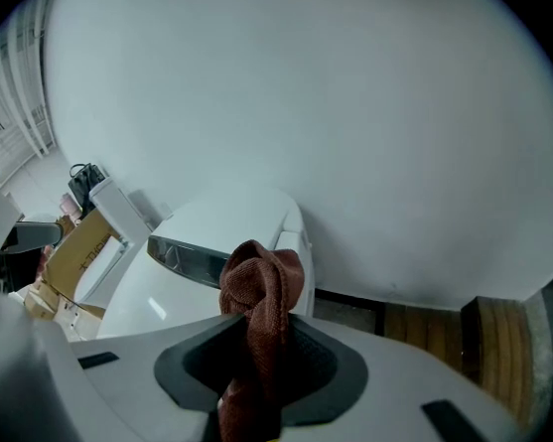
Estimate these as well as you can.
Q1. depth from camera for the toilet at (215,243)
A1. About 195 mm.

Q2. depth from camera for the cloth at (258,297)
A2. About 102 mm.

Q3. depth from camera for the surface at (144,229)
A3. About 610 mm.

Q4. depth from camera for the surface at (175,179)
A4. About 443 mm.

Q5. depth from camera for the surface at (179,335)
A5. About 55 mm.

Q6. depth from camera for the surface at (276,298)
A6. About 90 mm.

